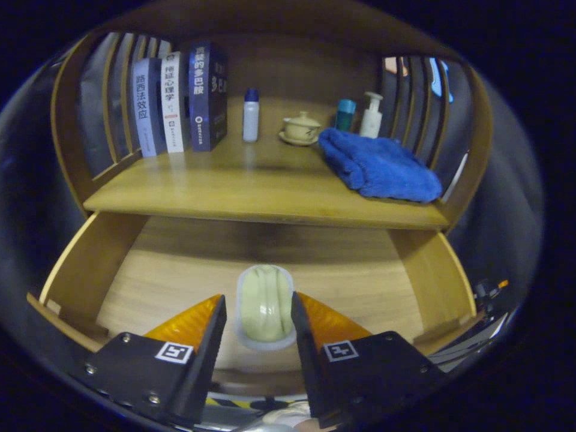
Q: Estimate how far the pump bottle located at (370, 113) lies from the teal bottle located at (345, 113) in the physical scene.
(A) 0.331m
(B) 0.115m
(C) 0.195m
(D) 0.068m
A: (D)
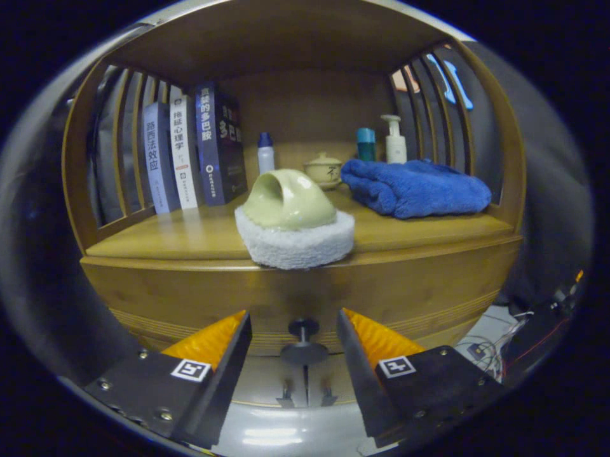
Q: Estimate how far the cabinet located at (405, 298) lies from the folded blue towel located at (414, 185) in the physical scene.
(A) 0.496m
(B) 0.313m
(C) 0.125m
(D) 0.197m
A: (C)
